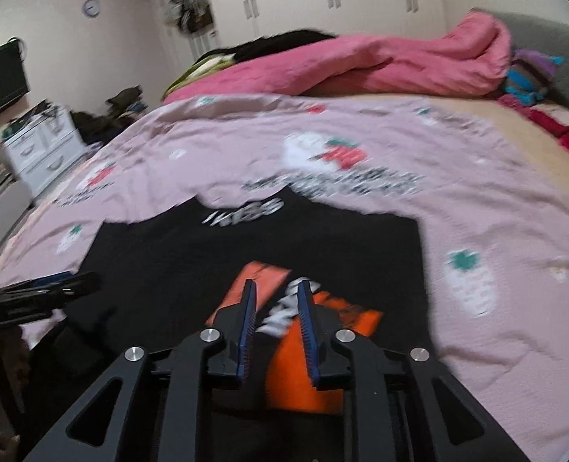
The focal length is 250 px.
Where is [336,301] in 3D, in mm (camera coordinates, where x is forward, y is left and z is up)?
(180, -40, -53)

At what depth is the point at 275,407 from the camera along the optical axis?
130 mm

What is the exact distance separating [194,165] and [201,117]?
0.825 feet

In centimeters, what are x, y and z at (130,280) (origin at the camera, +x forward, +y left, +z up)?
(22.6, 16.6, -5.4)

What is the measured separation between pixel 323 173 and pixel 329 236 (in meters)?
0.139

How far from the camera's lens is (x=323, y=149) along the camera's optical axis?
39.8 cm

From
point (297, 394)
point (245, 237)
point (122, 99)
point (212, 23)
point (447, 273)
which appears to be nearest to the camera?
point (297, 394)

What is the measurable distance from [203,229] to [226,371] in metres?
0.233

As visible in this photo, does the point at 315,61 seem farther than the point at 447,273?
Yes

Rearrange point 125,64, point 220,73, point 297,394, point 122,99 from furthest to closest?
1. point 125,64
2. point 122,99
3. point 220,73
4. point 297,394

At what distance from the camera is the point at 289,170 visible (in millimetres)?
366

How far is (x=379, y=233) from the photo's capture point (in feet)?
0.756

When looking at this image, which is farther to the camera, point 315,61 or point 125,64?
point 125,64

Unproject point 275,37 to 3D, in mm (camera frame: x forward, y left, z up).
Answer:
(787, 31, 795)

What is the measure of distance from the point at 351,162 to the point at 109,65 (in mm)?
2740

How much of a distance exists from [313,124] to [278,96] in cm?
21.1

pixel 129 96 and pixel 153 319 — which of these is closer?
pixel 153 319

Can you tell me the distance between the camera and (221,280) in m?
0.217

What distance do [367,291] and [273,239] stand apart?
0.107 meters

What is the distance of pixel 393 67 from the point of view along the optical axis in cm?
68.6

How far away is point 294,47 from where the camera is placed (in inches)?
30.11

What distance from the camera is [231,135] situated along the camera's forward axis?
1.629 feet

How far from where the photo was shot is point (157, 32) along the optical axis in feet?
7.026
